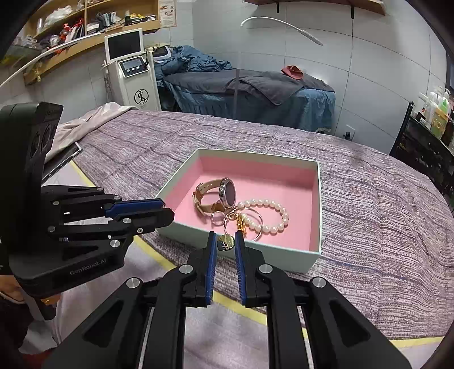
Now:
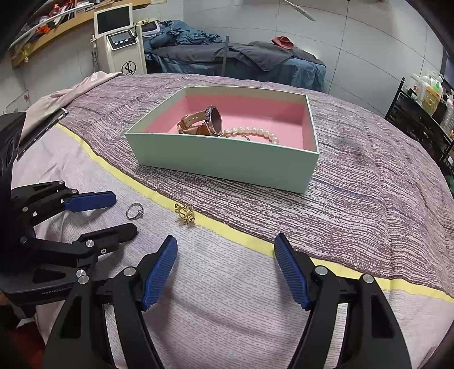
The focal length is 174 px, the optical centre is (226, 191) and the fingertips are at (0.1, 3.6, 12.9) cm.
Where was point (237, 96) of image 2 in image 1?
[250, 161]
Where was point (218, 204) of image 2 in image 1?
[232, 284]
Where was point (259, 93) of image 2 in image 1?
[271, 159]
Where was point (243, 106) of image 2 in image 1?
[255, 171]
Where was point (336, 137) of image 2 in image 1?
[345, 200]
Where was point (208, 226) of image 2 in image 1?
[224, 303]
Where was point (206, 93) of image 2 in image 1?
[219, 155]
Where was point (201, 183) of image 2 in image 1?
[217, 263]
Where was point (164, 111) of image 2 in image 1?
[180, 178]
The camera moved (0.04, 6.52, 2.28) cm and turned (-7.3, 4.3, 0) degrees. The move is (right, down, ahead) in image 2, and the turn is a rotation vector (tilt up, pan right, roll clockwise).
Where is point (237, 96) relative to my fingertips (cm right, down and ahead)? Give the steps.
In image 1: (250, 161)
Lens distortion: too large to triangulate
Depth: about 23.7 cm
Right of the camera: about 1.6 cm
Down from the camera: about -14.5 cm
Offset = (right, down, depth) - fingertips = (1.6, -14.5, 23.7) - (0.1, 3.6, 12.9) = (1.5, -18.1, 10.8) cm
Between the fingers? no
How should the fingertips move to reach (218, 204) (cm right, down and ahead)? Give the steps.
In image 1: (232, 284)
Lens distortion: too large to triangulate
Depth: about 15.3 cm
Right of the camera = (x - centre x) * depth / focal length = (218 - 226) * 15.3 / 174 = -0.7 cm
Down from the camera = (y - centre y) * depth / focal length = (204 - 191) * 15.3 / 174 = 1.1 cm
Offset = (right, down, depth) - fingertips = (-0.7, 1.1, 15.3) - (0.1, 3.6, 12.9) = (-0.8, -2.5, 2.4) cm
Between the fingers? no
